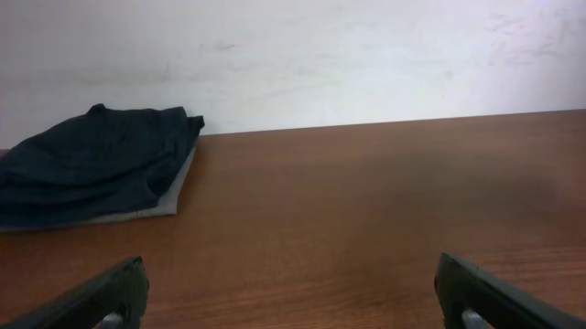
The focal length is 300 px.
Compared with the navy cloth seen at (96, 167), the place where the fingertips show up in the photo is lower.
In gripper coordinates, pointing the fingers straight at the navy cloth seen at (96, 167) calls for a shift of 28.3 cm left and 11.7 cm down.
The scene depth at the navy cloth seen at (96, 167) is 42.3 cm.
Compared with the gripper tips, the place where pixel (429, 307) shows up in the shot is lower.
